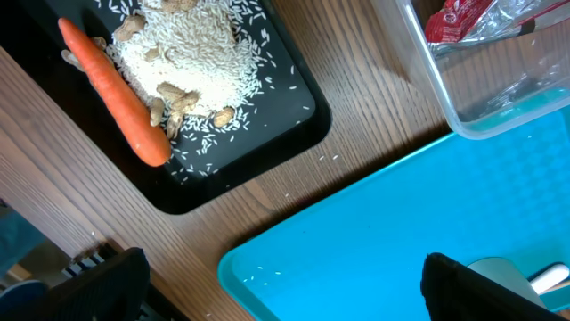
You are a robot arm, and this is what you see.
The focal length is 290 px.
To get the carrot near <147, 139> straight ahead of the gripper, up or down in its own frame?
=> down
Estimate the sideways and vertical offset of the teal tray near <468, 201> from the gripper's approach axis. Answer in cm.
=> right by 19.8 / down by 10.4
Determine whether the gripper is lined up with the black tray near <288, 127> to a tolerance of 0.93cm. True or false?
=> false
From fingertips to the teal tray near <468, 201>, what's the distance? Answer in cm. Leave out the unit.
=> 29.3
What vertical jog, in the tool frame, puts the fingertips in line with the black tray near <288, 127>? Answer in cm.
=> down by 2.2
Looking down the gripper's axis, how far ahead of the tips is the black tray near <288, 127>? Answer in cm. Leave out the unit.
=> 19.3
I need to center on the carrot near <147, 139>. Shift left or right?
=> left
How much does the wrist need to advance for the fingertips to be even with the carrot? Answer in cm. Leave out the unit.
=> 16.7
